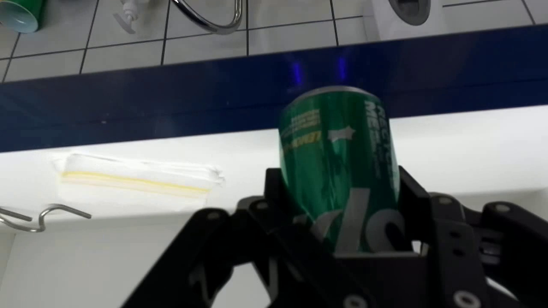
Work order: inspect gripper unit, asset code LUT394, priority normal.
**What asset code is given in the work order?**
LUT394

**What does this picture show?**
It shows a green can in the grip of a black gripper, with white, dark blue and tiled surfaces behind it.

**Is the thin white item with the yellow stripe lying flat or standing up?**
Lying flat

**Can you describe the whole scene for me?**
A black gripper holds a green drink can in front of a white surface with a dark blue band behind it. A thin white item with a yellow stripe lies flat on the white surface, near some bent metal pieces. Beyond the blue band is a pale tiled surface with a few objects on it, including something green and cylindrical.

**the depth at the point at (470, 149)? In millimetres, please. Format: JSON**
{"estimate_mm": 294}

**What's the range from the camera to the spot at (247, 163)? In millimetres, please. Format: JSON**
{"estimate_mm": 304}

